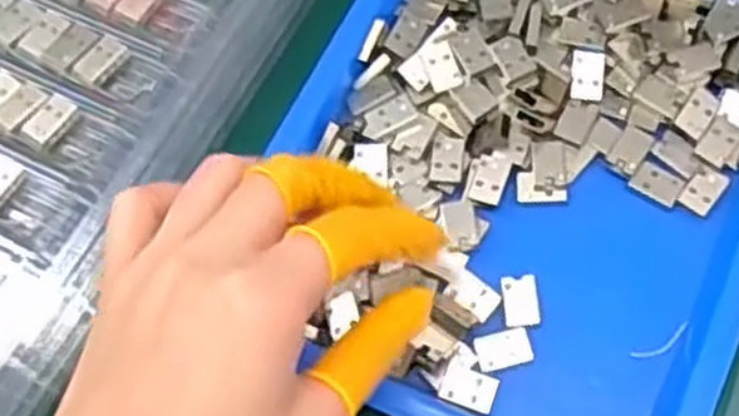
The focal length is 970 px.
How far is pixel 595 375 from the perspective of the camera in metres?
0.328

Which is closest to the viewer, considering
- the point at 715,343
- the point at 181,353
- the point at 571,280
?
the point at 181,353

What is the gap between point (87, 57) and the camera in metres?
0.354

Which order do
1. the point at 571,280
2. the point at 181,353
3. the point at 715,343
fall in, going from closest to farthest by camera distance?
1. the point at 181,353
2. the point at 715,343
3. the point at 571,280

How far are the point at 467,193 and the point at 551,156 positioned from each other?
0.034 m

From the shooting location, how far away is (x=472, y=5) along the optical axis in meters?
0.374

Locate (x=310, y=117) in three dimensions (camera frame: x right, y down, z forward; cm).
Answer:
(-2.1, -3.3, 35.9)

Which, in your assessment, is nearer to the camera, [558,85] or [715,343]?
[715,343]

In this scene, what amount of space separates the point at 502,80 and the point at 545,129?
0.024 meters

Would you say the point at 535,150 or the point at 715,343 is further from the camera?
the point at 535,150

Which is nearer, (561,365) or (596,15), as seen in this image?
(561,365)

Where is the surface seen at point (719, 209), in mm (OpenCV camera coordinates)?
(125, 1, 340)

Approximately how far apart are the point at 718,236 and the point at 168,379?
199mm

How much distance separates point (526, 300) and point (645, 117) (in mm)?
83

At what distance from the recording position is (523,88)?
1.178 feet

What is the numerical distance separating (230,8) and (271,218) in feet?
0.396

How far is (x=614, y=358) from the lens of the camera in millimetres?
329

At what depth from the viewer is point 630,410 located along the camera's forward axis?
32.2cm

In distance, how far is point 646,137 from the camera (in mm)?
352

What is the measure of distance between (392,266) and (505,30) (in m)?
0.099

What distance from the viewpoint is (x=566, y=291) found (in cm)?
33.9

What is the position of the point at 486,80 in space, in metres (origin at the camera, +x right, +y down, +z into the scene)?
(0.044, -0.048, 0.361)

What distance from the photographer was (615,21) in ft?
1.184
